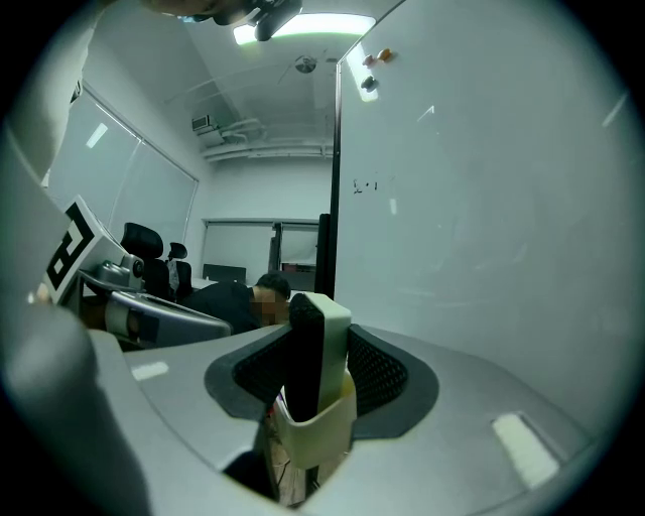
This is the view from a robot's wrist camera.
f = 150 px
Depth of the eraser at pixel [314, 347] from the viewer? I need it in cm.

8.6 centimetres

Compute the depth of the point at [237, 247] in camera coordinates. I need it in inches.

88.6 inches

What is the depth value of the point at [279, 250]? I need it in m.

2.303 metres

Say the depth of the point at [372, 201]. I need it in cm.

16.9 centimetres

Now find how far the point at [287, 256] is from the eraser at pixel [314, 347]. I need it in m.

2.310 metres

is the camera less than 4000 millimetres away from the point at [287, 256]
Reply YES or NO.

YES

